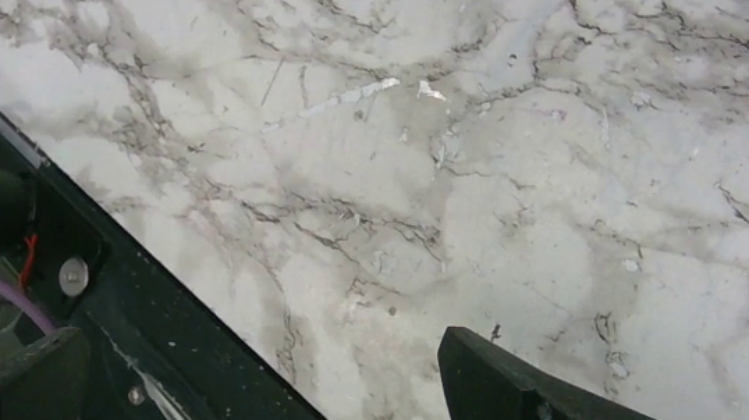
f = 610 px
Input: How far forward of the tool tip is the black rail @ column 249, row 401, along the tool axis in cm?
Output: about 8.6 cm
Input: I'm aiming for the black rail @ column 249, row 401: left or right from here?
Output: left
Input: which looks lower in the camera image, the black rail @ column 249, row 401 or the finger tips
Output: the black rail @ column 249, row 401
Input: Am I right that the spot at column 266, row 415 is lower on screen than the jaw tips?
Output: yes
